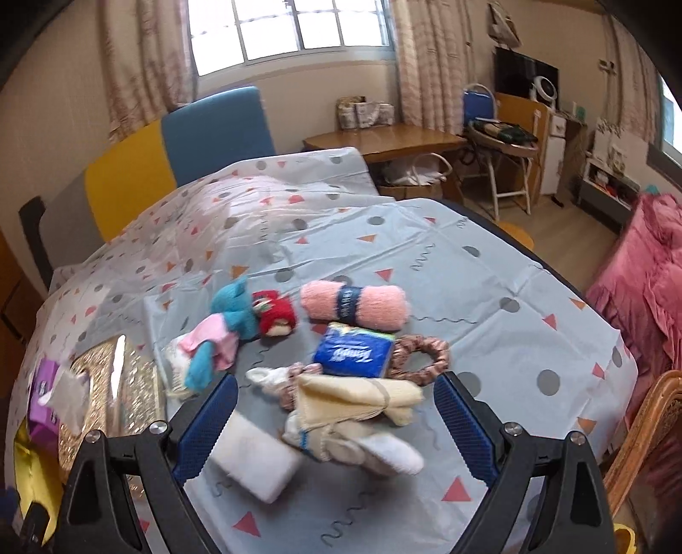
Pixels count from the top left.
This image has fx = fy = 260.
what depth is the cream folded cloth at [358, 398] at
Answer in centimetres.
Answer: Roughly 18.8 cm from the viewpoint.
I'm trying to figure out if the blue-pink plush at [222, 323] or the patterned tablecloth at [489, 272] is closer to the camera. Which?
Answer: The blue-pink plush is the nearer one.
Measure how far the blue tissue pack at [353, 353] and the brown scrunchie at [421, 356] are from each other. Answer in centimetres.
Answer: roughly 7.6 cm
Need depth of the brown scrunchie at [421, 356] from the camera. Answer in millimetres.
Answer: I'd say 265 mm.
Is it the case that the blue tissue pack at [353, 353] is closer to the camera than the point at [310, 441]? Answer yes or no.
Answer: No.
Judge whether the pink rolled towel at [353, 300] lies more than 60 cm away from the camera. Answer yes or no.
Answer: No.
